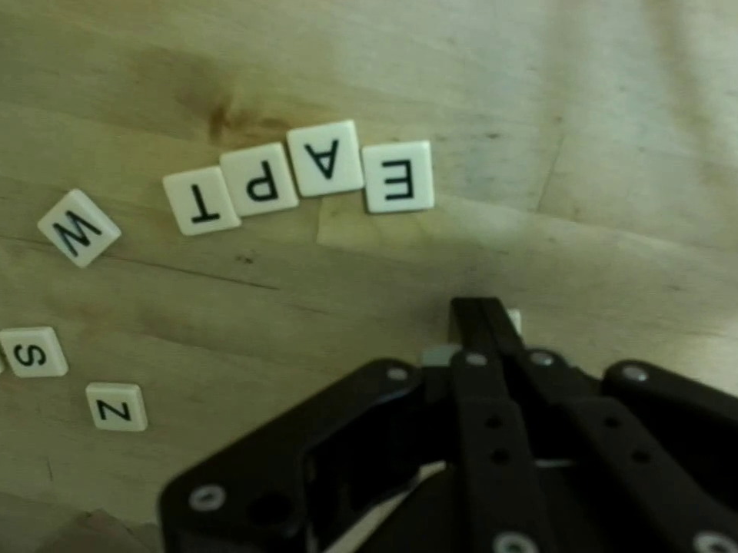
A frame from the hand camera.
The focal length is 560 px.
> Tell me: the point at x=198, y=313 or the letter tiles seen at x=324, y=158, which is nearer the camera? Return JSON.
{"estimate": "letter tiles seen at x=324, y=158"}
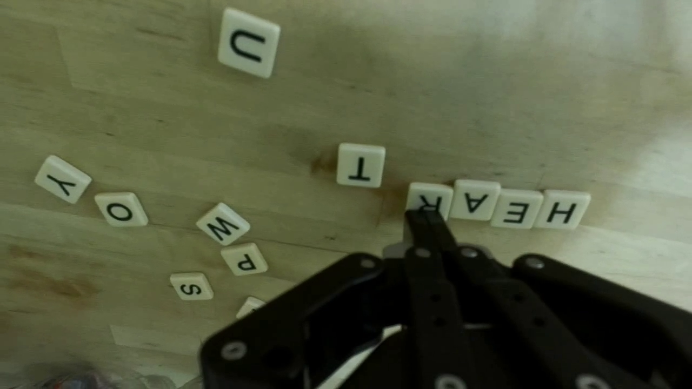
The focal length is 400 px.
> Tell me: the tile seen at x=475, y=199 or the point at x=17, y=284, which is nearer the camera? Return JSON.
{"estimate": "tile seen at x=475, y=199"}
